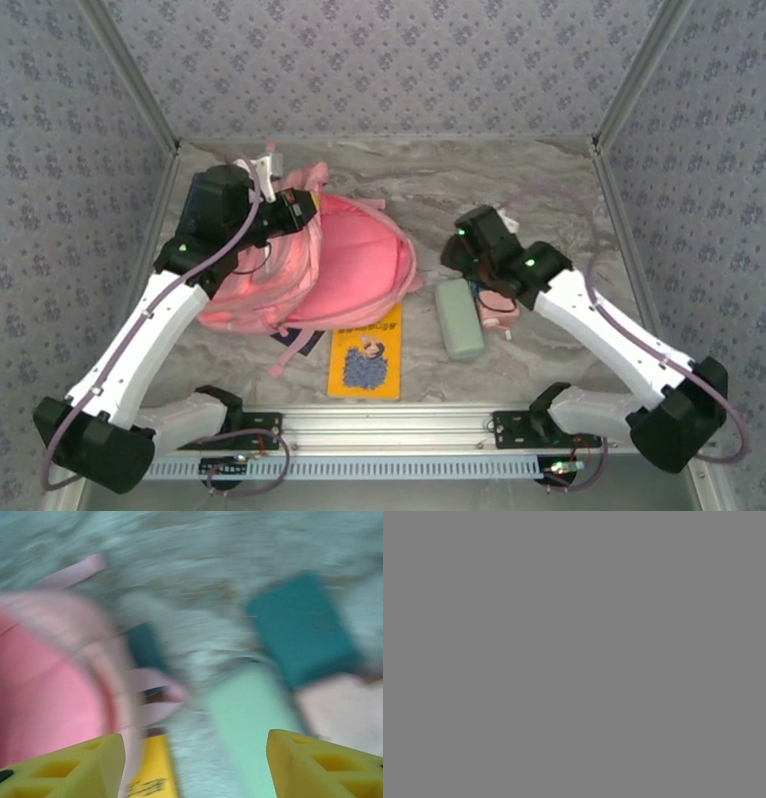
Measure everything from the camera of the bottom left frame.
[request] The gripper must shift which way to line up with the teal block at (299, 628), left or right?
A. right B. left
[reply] A
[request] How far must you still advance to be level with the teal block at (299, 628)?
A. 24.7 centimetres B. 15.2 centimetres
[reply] B
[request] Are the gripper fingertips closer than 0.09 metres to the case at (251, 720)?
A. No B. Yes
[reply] A
